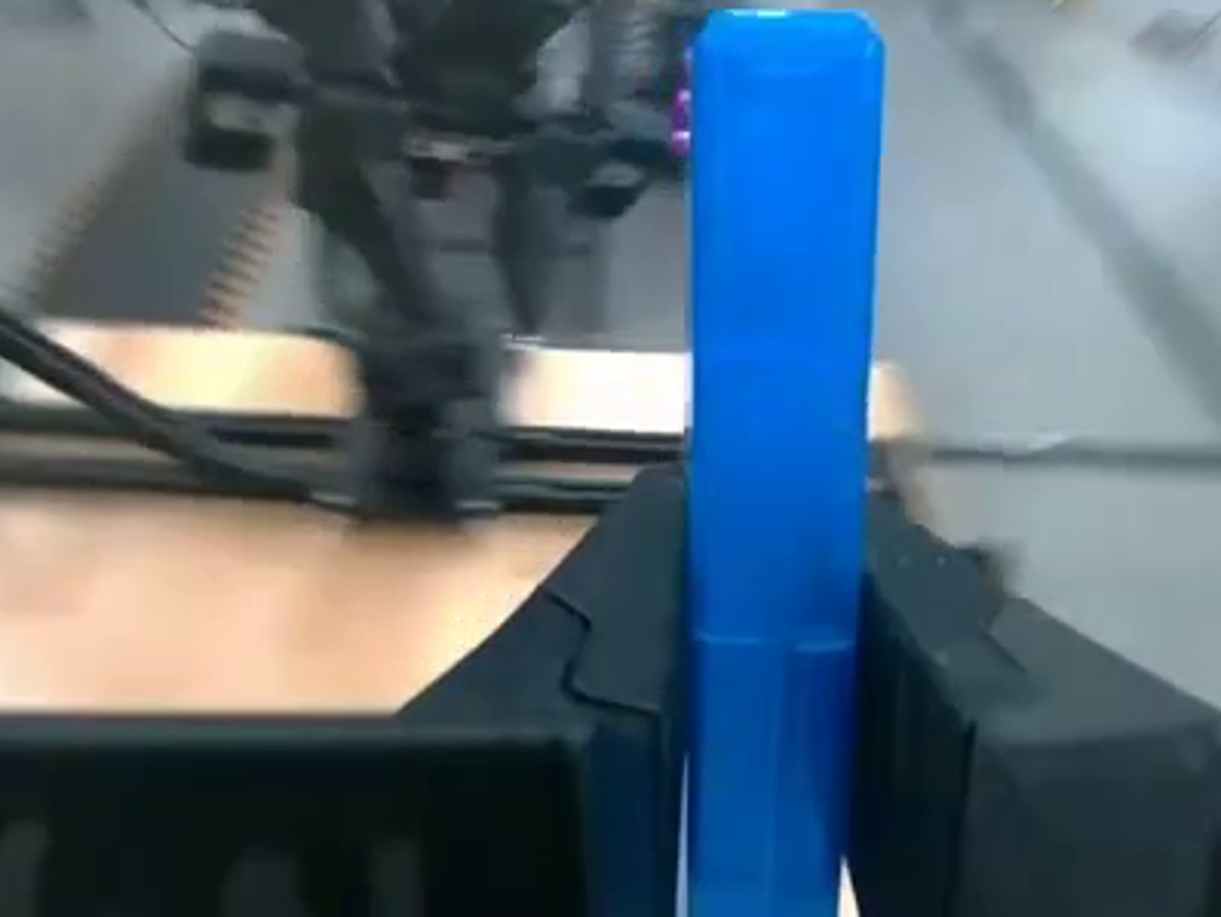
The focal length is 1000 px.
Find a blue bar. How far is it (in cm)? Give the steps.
Location: (789, 72)
Opposite edges: (691, 463), (866, 465)
Apparent span = √((866 - 691)² + (465 - 463)²) = 175 px
Physical span ≈ 1.4 cm
Distance from the camera = focal length · physical span / apparent span = 1000 · 1.4 / 175 = 8.0 cm
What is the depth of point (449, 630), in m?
0.67
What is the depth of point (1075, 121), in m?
3.18
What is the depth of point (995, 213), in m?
2.71
